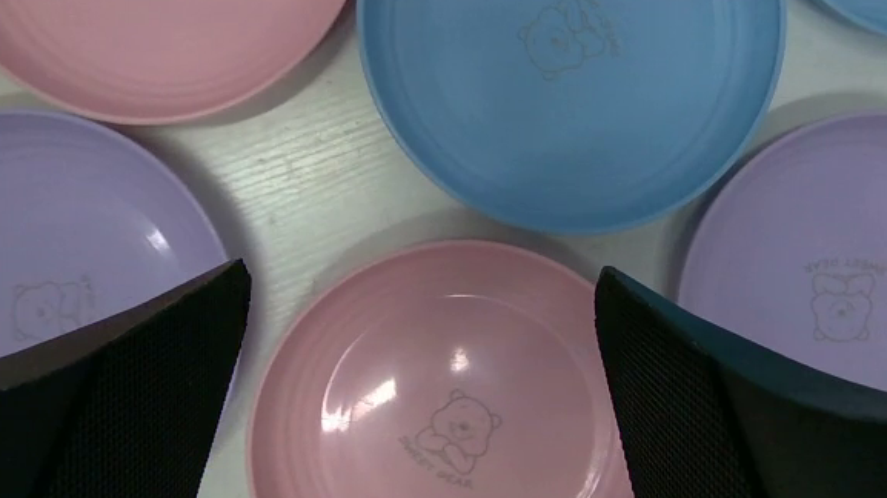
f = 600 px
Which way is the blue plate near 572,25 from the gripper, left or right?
right
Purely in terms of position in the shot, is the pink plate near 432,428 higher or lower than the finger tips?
lower
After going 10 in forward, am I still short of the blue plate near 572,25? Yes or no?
no
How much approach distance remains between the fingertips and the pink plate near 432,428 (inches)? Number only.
0.9
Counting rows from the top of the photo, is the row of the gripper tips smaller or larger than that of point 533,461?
smaller
